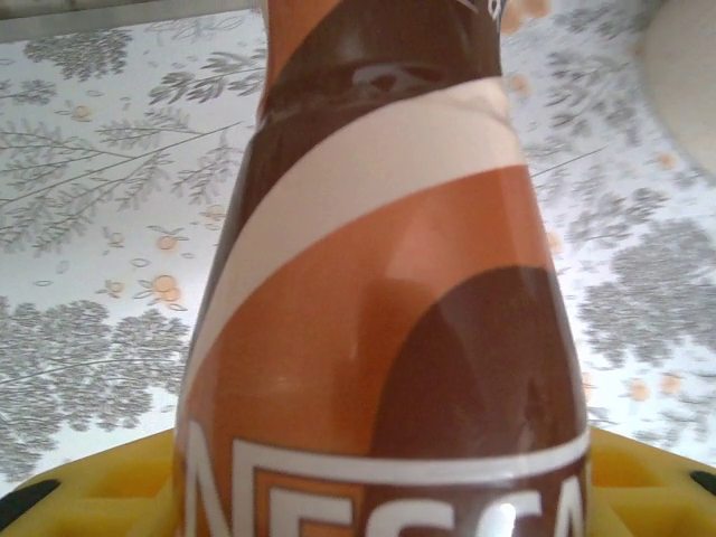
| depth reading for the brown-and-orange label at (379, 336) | 5.4 centimeters |
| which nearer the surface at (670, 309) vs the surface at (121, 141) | The surface at (121, 141) |
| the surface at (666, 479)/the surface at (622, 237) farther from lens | The surface at (622, 237) |
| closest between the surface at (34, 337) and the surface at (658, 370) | The surface at (34, 337) |
